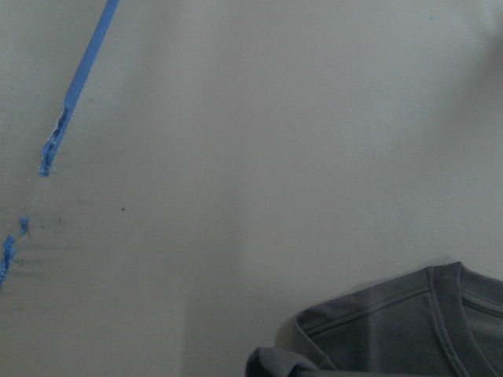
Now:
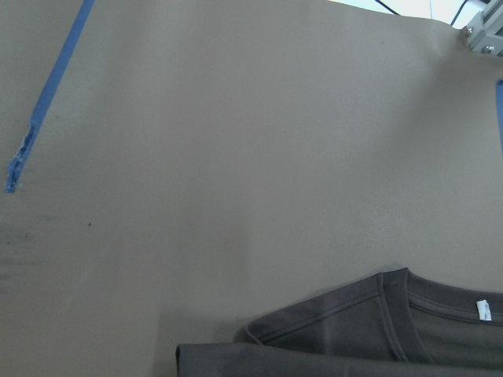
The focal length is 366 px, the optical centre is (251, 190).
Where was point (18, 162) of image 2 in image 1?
[52, 145]
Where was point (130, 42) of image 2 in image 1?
[164, 21]
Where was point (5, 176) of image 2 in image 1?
[39, 159]
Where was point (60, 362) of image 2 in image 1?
[93, 350]
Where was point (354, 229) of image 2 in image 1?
[401, 219]
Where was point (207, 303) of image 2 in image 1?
[244, 294]
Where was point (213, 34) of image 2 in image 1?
[249, 12]
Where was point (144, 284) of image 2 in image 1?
[178, 272]
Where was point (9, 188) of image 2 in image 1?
[43, 172]
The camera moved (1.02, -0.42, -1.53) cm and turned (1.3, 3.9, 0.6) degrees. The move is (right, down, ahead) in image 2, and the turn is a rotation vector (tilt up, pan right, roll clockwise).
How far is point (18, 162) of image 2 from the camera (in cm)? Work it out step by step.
Same point in image 1: (52, 145)
Lens distortion: small
Without the rotation = (52, 145) rotated by (-1.3, -3.9, -0.6) degrees = (19, 154)
Disparity in y = 154 - 162 = -8 px, too small to triangulate
Depth by eye ~ 26.8 cm
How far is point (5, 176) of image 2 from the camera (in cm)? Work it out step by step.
Same point in image 1: (39, 159)
Lens distortion: small
Without the rotation = (39, 159) rotated by (-1.3, -3.9, -0.6) degrees = (4, 169)
Disparity in y = 169 - 176 = -7 px, too small to triangulate
Depth by eye ~ 26.4 cm
